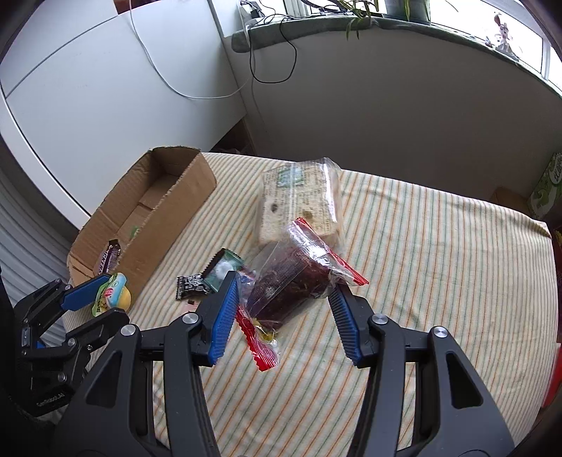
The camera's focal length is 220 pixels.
(1) Please report the distance between the lens and the point at (x=444, y=330).
Solution: Maybe 6.1cm.
(2) The point at (x=194, y=289) is how far from the camera?
Solution: 21.4cm from the camera.
(3) How far is the point at (x=296, y=230) from where the picture was taken?
Solution: Depth: 11.4cm.
